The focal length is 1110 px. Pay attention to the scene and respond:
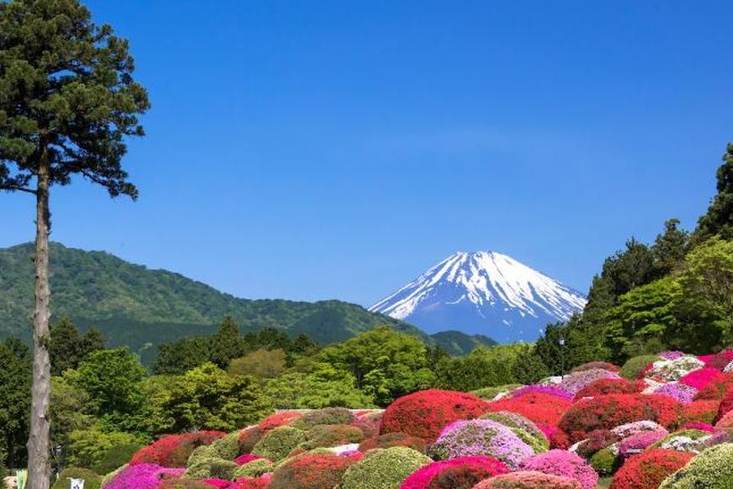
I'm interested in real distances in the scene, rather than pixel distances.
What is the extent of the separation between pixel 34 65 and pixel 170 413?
31327 millimetres

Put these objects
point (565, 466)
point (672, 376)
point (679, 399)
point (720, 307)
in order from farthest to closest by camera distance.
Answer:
point (720, 307) → point (672, 376) → point (679, 399) → point (565, 466)

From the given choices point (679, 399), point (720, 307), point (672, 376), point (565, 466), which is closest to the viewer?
point (565, 466)

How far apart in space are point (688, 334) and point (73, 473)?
29.8m

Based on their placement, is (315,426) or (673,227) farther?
(673,227)

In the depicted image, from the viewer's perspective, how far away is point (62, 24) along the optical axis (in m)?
30.3

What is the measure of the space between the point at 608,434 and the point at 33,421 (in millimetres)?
15387

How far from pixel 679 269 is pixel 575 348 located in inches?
460

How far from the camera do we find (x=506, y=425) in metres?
29.5

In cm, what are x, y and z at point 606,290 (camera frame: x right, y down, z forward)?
(1574, 326, 7639)

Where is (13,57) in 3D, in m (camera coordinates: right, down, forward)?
(-9.66, -5.12, 29.99)

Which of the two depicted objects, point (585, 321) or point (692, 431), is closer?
point (692, 431)

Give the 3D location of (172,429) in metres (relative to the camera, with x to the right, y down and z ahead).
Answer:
(-10.49, 10.03, 58.69)

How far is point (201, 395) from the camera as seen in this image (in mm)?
58046

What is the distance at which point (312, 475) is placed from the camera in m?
28.3

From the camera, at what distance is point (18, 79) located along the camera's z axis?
29.6 metres

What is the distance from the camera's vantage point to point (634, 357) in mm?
49843

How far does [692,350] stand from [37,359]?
34.5m

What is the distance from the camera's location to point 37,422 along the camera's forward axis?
29.8 meters

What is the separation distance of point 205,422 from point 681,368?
25327 mm

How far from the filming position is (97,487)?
134 feet

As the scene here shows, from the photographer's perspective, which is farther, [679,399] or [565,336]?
[565,336]

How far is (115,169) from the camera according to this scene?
1238 inches
